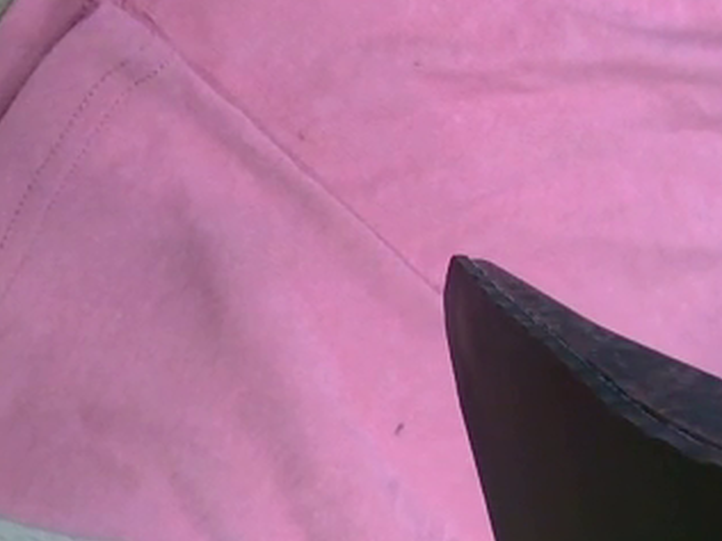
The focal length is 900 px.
Along the viewing direction, how far away is the corner hem? Tell me briefly. Answer: Depth: 7.7 inches.
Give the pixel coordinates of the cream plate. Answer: There isn't a cream plate in this view.
